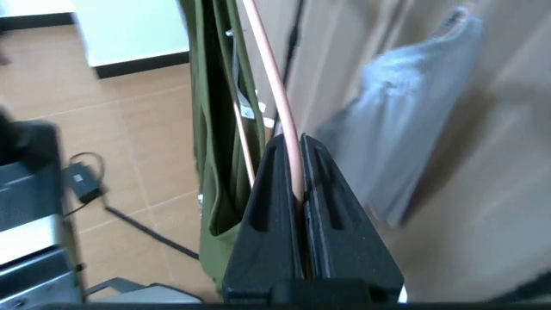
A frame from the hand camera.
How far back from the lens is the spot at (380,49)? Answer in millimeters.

Approximately 729 mm.

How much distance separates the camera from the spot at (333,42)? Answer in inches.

Maybe 33.1 in.

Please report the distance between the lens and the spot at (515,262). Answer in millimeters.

Maybe 658 mm.

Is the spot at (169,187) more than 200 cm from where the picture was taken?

no

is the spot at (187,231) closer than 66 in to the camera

yes

